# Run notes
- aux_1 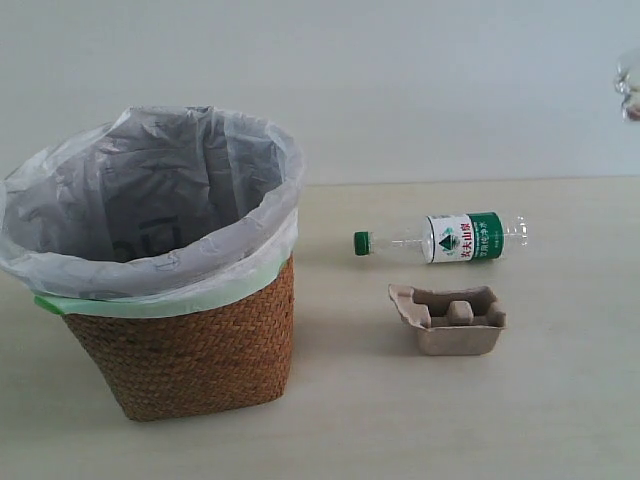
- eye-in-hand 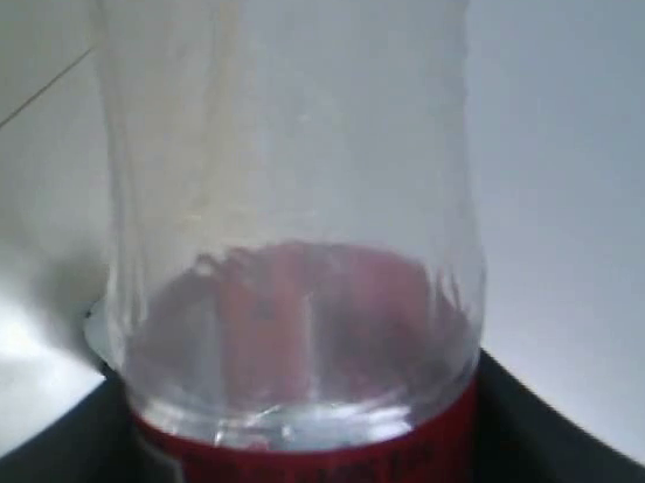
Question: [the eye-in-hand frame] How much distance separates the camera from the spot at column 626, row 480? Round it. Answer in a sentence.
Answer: The image puts the spot at column 626, row 480 at a depth of 0.07 metres.

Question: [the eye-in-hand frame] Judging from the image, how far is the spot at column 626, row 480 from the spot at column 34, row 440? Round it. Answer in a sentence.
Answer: As the crow flies, the spot at column 626, row 480 to the spot at column 34, row 440 is 0.08 metres.

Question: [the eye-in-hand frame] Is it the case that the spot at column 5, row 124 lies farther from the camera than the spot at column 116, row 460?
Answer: Yes.

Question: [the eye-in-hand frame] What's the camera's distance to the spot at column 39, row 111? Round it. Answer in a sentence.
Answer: The camera sees the spot at column 39, row 111 at a depth of 0.48 metres.

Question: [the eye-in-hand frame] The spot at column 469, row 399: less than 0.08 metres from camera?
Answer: No.

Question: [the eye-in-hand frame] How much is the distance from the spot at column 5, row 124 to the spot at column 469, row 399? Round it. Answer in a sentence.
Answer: Measured in 3D, the distance from the spot at column 5, row 124 to the spot at column 469, row 399 is 0.47 metres.

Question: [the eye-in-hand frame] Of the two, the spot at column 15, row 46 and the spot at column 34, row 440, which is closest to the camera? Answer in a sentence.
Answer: Out of the spot at column 15, row 46 and the spot at column 34, row 440, closest to the camera is the spot at column 34, row 440.

